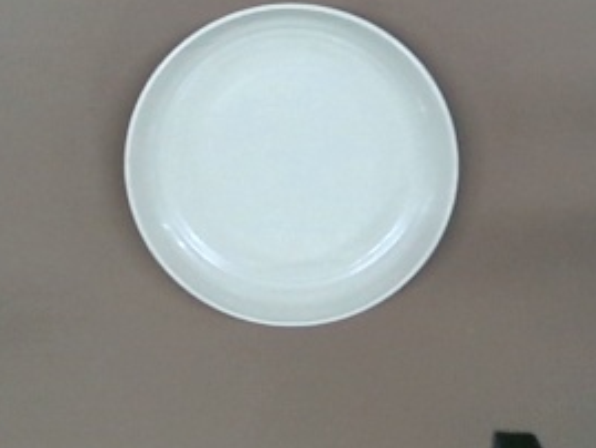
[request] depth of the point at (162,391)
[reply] Approximately 58.3 cm.
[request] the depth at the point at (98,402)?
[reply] The depth is 58.6 cm.
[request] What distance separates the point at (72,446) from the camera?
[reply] It's about 59.7 cm away.
